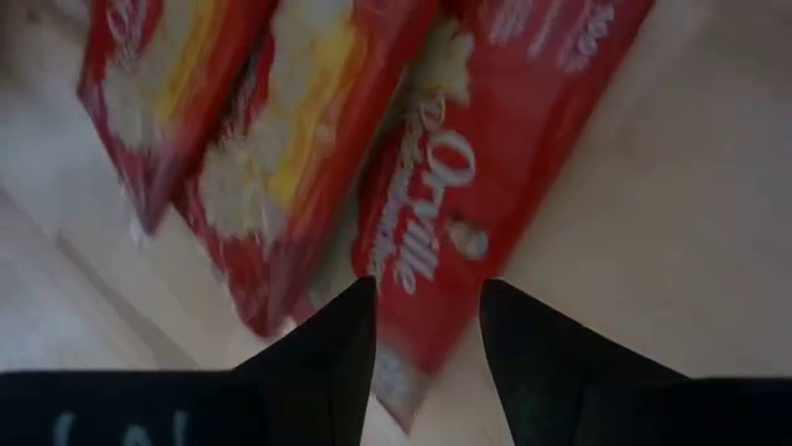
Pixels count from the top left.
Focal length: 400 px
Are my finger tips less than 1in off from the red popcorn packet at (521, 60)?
No.

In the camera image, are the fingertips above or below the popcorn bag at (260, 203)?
Below.

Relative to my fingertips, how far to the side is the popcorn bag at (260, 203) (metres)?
Left by 0.060m.

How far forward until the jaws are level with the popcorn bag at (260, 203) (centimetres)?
4.0cm.

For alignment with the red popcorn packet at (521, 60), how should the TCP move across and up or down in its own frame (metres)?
Right by 0.021m, up by 0.060m.

